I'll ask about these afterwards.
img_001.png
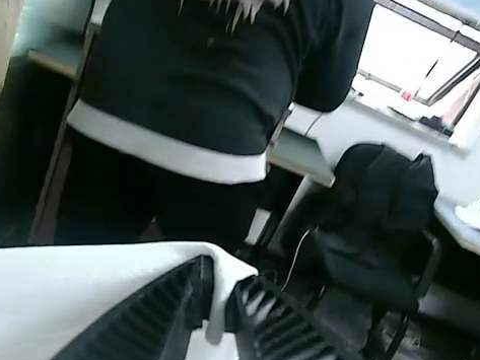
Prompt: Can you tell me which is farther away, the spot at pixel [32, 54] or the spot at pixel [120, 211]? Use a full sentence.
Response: Of the spot at pixel [32, 54] and the spot at pixel [120, 211], the one farther from the camera is the spot at pixel [32, 54].

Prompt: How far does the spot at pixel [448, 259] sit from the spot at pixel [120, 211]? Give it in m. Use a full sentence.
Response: The direct distance between the spot at pixel [120, 211] and the spot at pixel [448, 259] works out to 1.55 m.

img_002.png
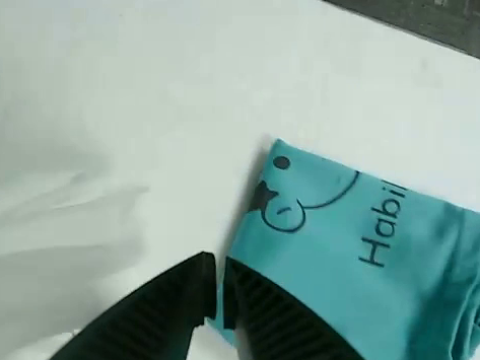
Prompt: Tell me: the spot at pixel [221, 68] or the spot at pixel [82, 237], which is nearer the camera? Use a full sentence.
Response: Looking at the spot at pixel [221, 68] and the spot at pixel [82, 237], what sits nearer the lens is the spot at pixel [82, 237].

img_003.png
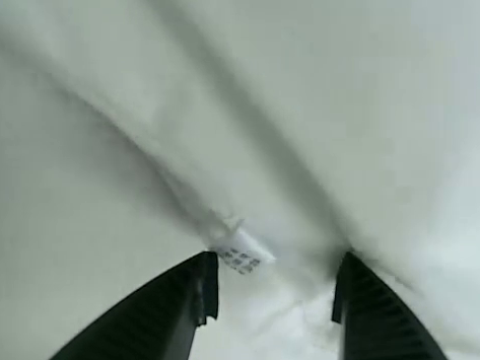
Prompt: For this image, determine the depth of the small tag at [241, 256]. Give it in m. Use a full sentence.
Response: The distance from the camera to the small tag at [241, 256] is 0.14 m.

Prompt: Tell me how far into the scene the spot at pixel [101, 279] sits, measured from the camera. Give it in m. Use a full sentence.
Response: From the viewpoint of this photo, the spot at pixel [101, 279] is 0.14 m away.

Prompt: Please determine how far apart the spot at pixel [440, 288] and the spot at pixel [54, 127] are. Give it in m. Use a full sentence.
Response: The actual distance between the spot at pixel [440, 288] and the spot at pixel [54, 127] is close to 0.12 m.

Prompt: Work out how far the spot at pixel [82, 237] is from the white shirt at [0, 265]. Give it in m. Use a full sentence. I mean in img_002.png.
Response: The spot at pixel [82, 237] and the white shirt at [0, 265] are 0.05 m apart.

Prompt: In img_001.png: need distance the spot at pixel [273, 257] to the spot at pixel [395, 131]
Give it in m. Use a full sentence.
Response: Measured point to point, the spot at pixel [273, 257] and the spot at pixel [395, 131] are 0.78 m apart.

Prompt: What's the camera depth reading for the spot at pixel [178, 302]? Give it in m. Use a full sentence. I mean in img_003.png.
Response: The depth of the spot at pixel [178, 302] is 0.11 m.

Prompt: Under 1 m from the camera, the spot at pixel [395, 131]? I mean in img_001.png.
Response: No.

